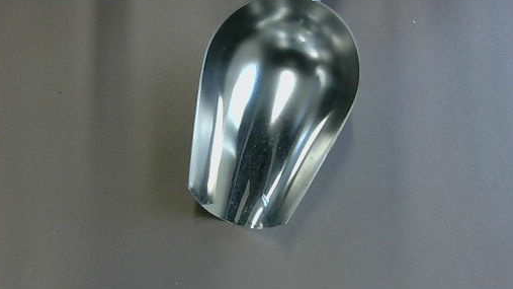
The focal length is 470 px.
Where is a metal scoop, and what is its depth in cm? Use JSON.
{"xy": [278, 87], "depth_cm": 30.7}
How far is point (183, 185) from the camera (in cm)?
32.4
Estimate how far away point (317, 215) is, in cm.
32.0
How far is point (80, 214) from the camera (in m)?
0.32
